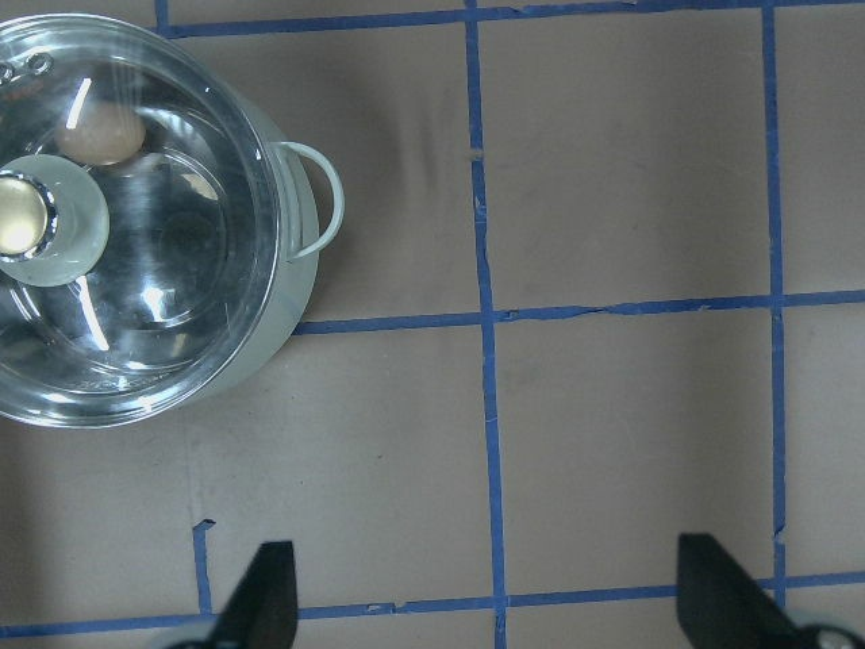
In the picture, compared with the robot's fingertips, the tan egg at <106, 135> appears higher.
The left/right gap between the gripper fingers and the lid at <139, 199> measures 22.8 centimetres to the left.
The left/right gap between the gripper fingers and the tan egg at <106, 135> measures 23.6 centimetres to the left.
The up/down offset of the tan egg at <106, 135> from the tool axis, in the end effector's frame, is 16.1 centimetres up.
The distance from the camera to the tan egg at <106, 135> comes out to 42.2 centimetres.
